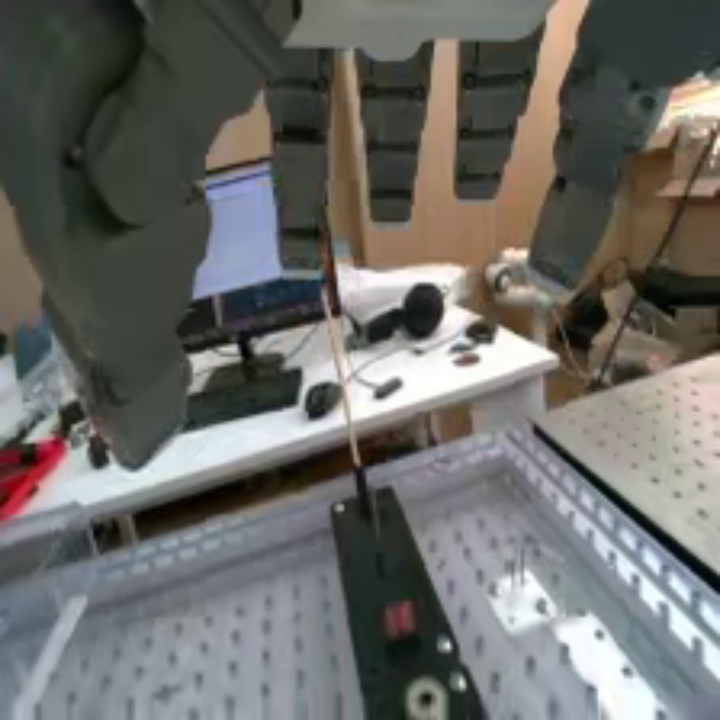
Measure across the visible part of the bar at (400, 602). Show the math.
Physical size ≈ 6.5 cm
Edge pixels: (348, 625), (431, 590)
Apparent size = sqrt((431 - 348)^2 + (625 - 590)^2) = 90 px
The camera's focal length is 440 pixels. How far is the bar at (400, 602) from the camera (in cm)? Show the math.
Depth = focal length * physical size / apparent size = 440 * 6.5 / 90 = 31.8 cm
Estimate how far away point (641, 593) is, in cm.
30.6
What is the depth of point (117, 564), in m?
0.457
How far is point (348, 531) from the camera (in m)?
0.414
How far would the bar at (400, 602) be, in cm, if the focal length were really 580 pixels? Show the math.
Depth = focal length * physical size / apparent size = 580 * 6.5 / 90 = 41.9 cm
